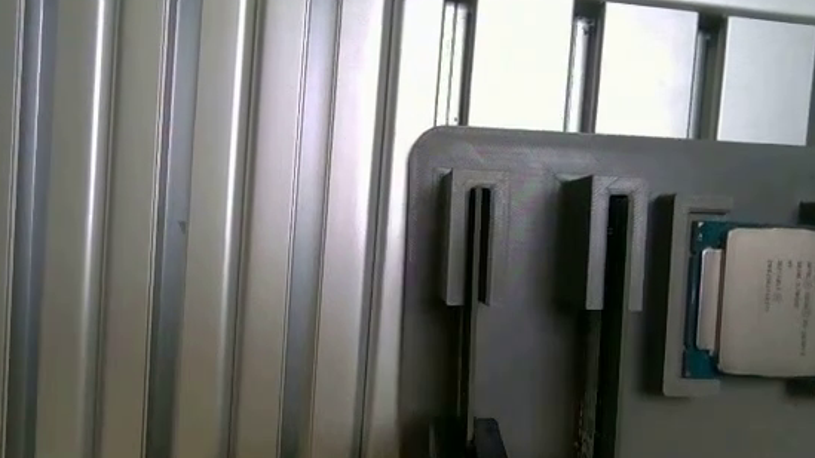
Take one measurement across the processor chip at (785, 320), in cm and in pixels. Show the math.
Real size: about 4.2 cm
Opposite edges: (781, 377), (793, 229)
Size in pixels = sqrt((793 - 781)^2 + (377 - 229)^2) = 148 px
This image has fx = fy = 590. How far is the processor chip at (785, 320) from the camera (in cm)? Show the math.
Distance from the camera = focal length * real size / size in pixels = 590 * 4.2 / 148 = 16.7 cm
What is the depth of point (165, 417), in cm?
17.4
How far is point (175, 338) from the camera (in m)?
0.173
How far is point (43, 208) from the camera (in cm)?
16.9
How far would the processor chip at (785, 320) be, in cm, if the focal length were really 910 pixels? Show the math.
Distance from the camera = focal length * real size / size in pixels = 910 * 4.2 / 148 = 25.8 cm
